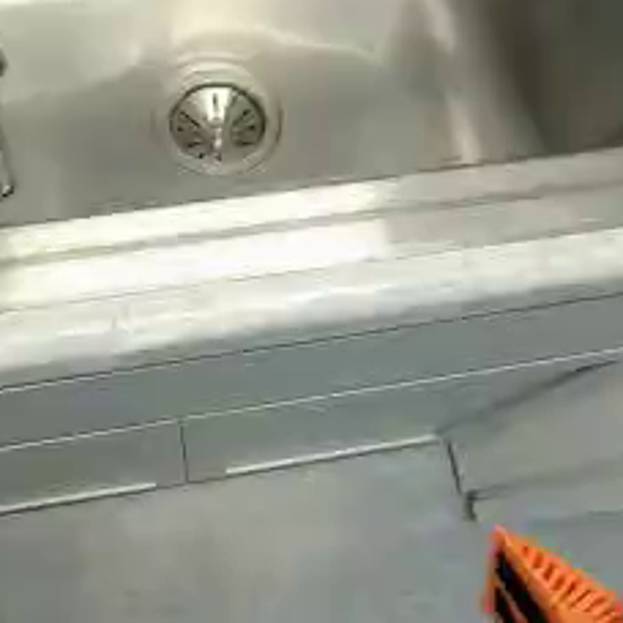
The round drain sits 22.7 inches from the camera.
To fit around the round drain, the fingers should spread 3.7 inches.
